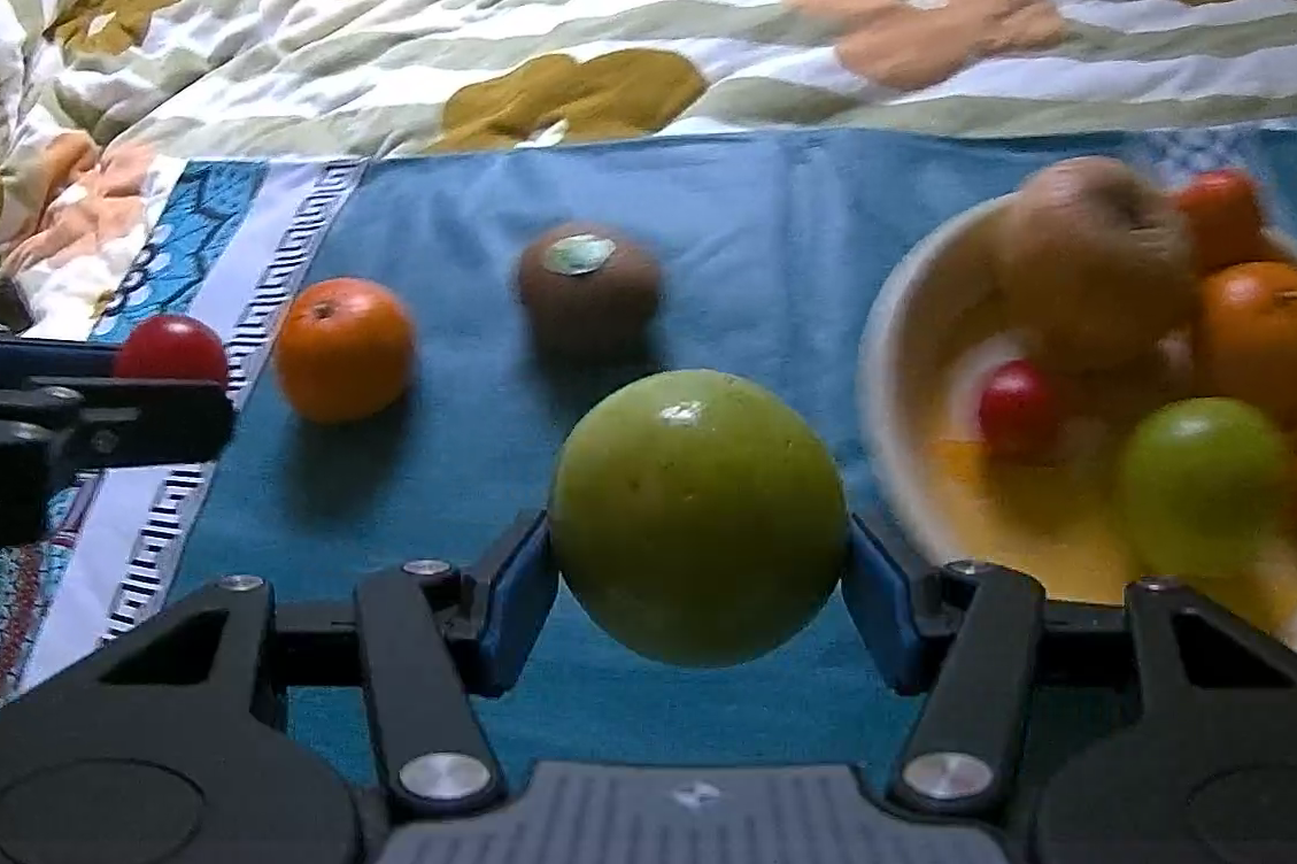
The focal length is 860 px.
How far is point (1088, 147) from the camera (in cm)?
37.8
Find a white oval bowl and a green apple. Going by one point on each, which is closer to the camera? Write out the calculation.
White oval bowl: pixel (884, 332), depth ≈ 27.1 cm
Green apple: pixel (700, 516), depth ≈ 11.4 cm
Comparison: 11.4 < 27.1
Closer: green apple
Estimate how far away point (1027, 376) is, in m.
0.261
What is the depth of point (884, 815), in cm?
5.3
